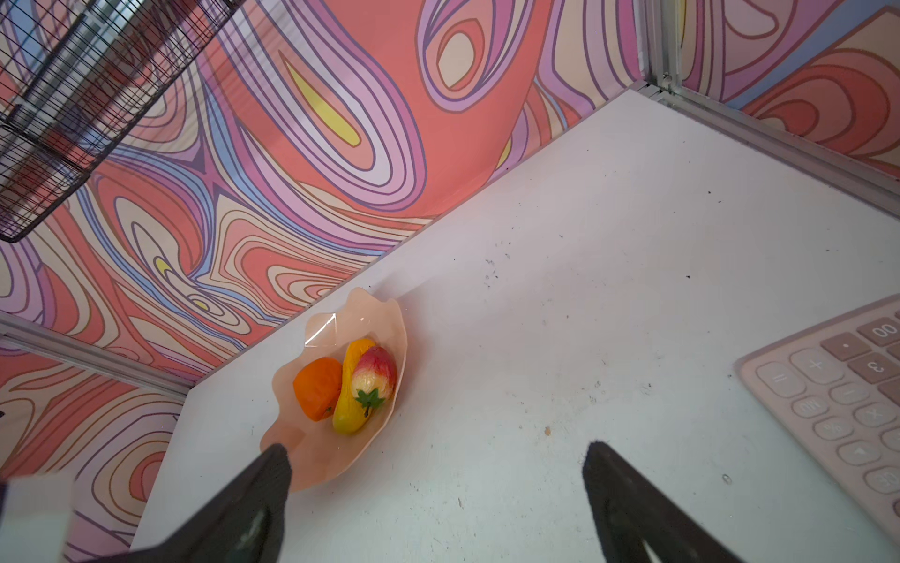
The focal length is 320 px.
Do we move right or left to line up with the strawberry?
Answer: left
From the fingertips, how far forward (along the gripper axis) is the strawberry in centimeters? A rough figure will do. Digits only.
Answer: 23
